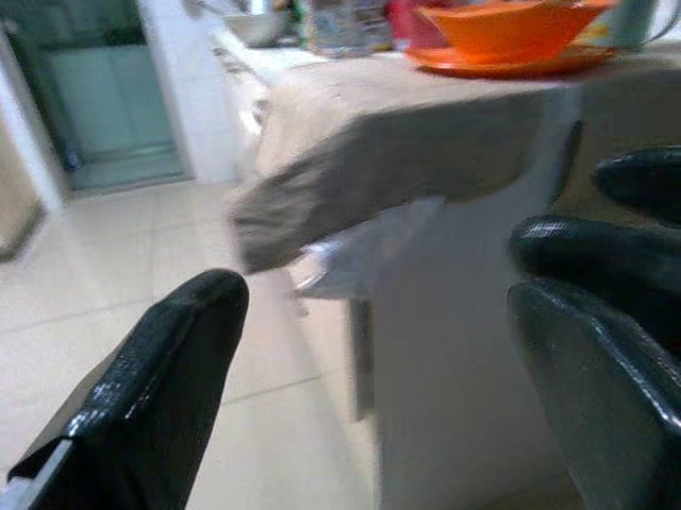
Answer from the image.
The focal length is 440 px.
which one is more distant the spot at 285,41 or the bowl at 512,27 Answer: the spot at 285,41
